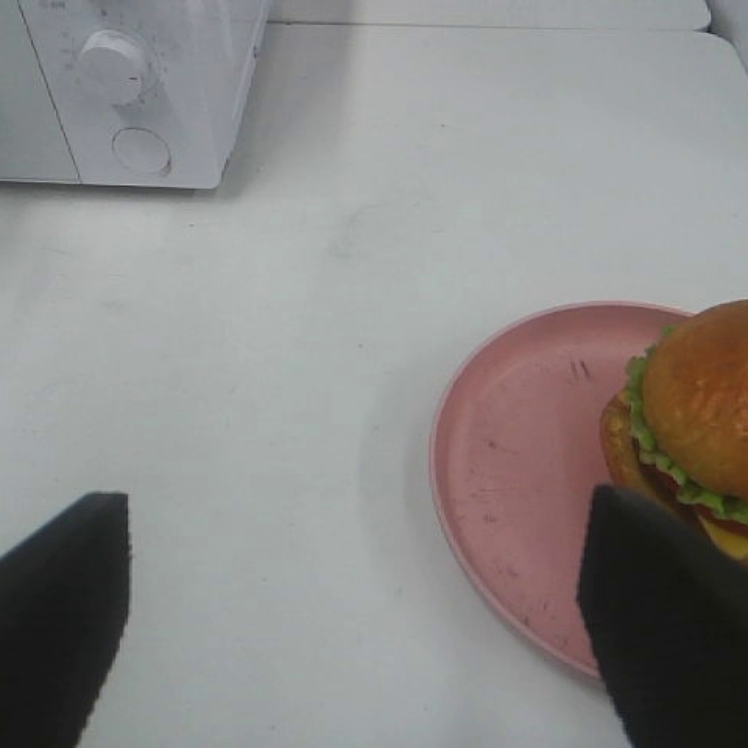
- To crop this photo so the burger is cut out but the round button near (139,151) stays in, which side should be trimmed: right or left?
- Right.
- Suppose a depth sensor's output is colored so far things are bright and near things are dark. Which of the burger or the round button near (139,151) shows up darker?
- The burger.
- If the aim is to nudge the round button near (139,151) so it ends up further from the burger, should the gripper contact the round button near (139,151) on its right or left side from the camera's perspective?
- Right.
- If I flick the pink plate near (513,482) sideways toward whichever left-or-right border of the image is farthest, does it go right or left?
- Left.
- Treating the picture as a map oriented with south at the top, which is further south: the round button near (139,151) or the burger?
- The round button.
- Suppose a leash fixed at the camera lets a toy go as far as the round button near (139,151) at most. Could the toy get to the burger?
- Yes.
